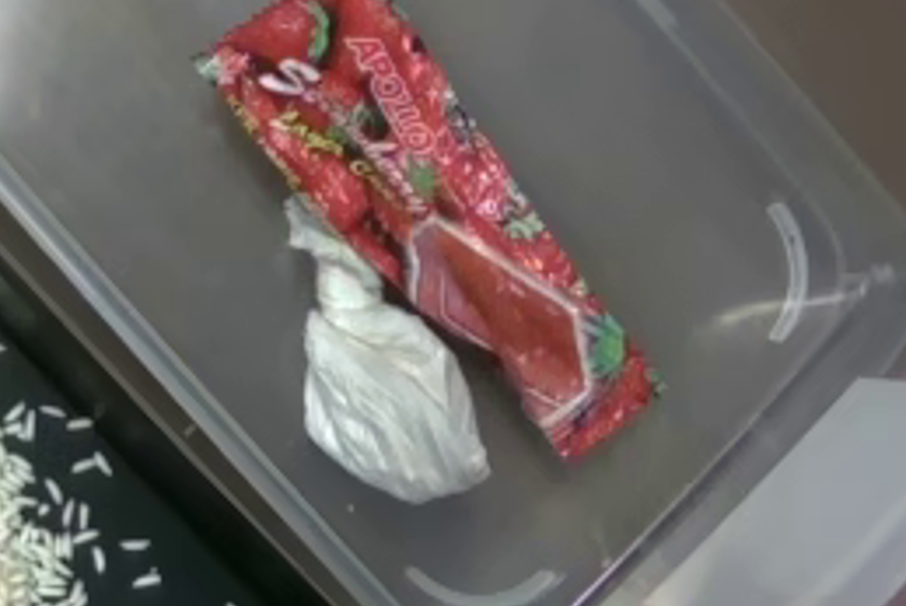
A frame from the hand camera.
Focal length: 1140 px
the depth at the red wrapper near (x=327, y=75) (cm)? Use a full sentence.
Seen from the camera, the red wrapper near (x=327, y=75) lies at a depth of 28.0 cm.
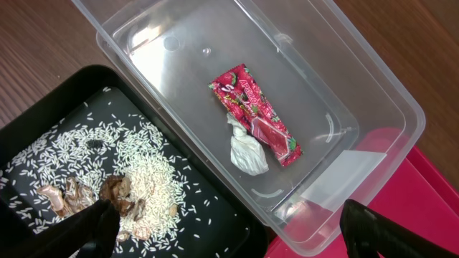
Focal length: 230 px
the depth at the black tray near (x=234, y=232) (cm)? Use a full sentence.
Seen from the camera, the black tray near (x=234, y=232) lies at a depth of 27.7 cm.
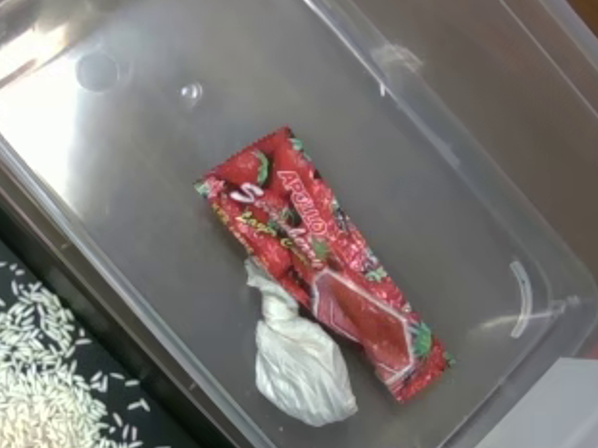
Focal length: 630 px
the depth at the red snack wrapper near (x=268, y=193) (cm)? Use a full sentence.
Seen from the camera, the red snack wrapper near (x=268, y=193) lies at a depth of 28.2 cm.
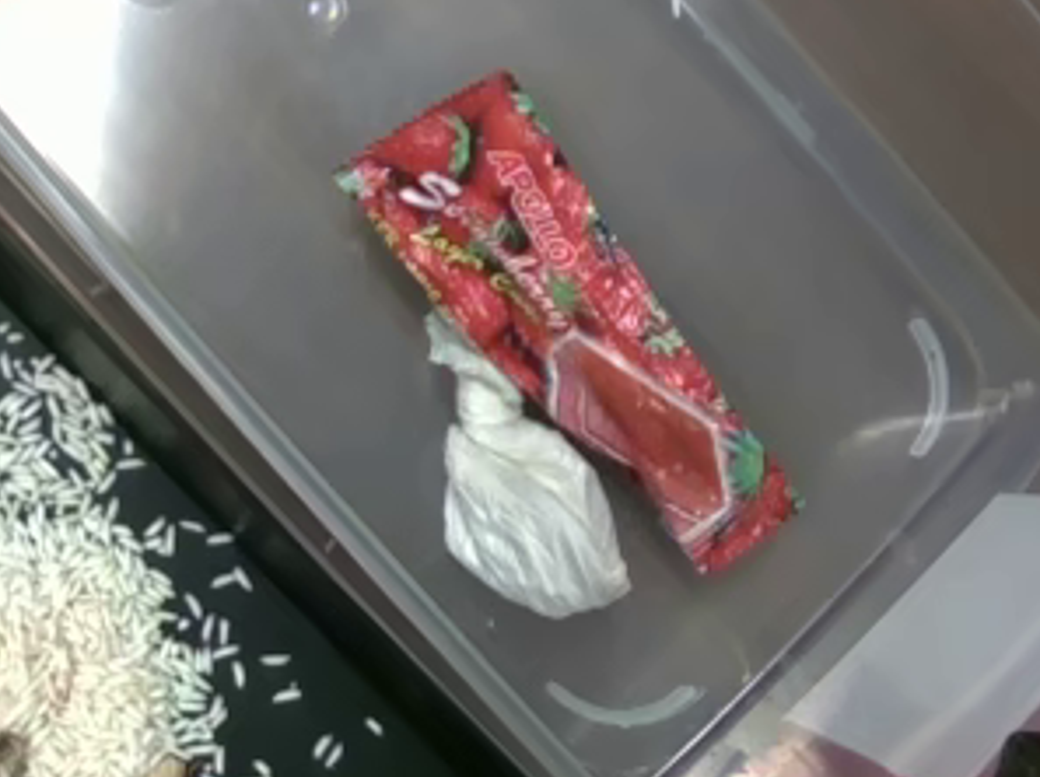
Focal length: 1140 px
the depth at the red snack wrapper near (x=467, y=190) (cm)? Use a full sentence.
Seen from the camera, the red snack wrapper near (x=467, y=190) lies at a depth of 28.0 cm.
